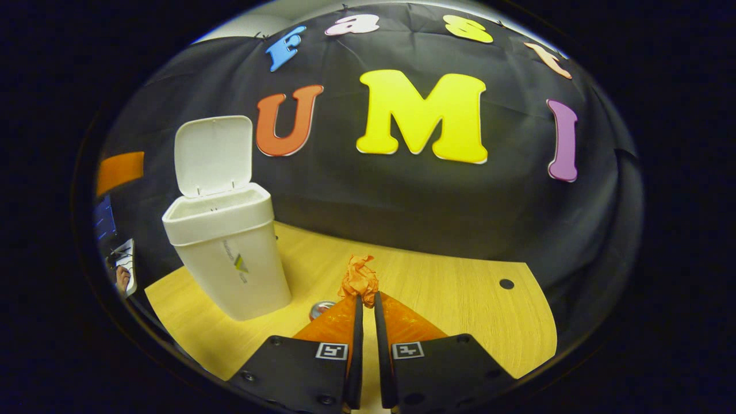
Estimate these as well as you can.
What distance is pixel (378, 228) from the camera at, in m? 0.597
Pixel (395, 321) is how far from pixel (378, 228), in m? 0.507
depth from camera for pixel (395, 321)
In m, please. 0.091
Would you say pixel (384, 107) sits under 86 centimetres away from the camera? yes
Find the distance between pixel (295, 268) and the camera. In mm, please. 480
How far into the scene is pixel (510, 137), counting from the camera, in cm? 35.3
